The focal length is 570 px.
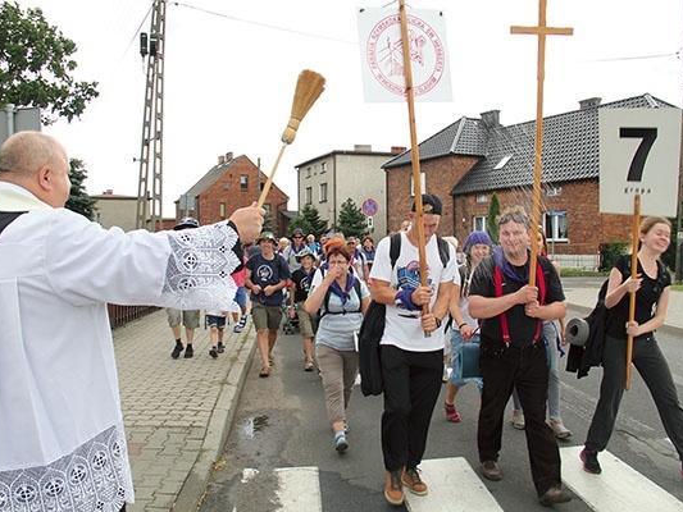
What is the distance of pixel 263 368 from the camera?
7729mm

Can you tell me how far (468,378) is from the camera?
16.3 ft

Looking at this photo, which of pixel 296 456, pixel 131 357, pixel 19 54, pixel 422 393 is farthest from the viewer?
pixel 19 54

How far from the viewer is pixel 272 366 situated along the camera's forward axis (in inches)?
328

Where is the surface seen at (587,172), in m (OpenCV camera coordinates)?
(11.81, -4.03, 27.38)

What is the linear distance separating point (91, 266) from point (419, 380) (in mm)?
2745

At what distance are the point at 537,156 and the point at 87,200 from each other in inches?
683

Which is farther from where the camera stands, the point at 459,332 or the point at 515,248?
the point at 459,332

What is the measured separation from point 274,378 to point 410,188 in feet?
113

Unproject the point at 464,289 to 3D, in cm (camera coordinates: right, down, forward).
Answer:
(129, 36, 599)

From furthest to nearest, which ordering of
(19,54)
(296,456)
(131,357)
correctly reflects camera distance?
1. (19,54)
2. (131,357)
3. (296,456)

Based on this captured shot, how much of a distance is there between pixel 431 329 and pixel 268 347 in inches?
184

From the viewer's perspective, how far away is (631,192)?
4266 millimetres

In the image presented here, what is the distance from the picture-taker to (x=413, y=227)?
4085mm

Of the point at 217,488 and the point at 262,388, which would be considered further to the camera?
the point at 262,388

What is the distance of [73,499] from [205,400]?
4194mm

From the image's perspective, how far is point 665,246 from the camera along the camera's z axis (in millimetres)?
4281

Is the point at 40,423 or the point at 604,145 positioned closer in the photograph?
the point at 40,423

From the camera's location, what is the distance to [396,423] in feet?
12.7

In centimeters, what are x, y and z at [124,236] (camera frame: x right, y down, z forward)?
(-68, -6, 178)

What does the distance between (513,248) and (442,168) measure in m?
33.8

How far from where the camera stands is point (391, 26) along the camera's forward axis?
3641 mm

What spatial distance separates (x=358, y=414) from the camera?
5917 mm
